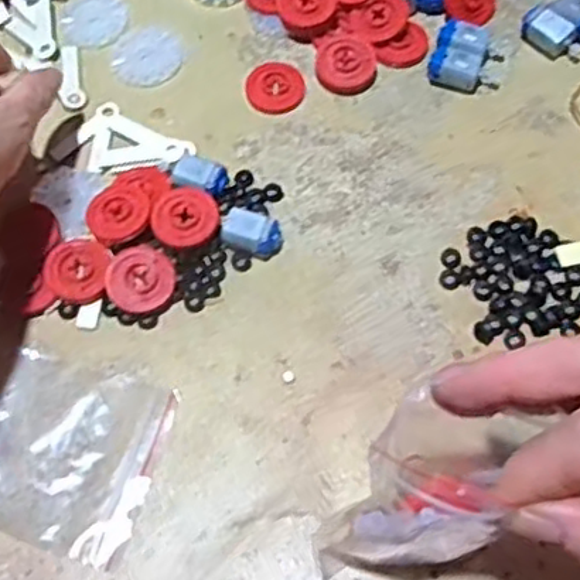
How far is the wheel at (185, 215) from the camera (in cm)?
41.3
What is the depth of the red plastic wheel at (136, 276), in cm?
40.0
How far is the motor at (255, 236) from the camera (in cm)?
41.2
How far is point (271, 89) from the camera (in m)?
0.455
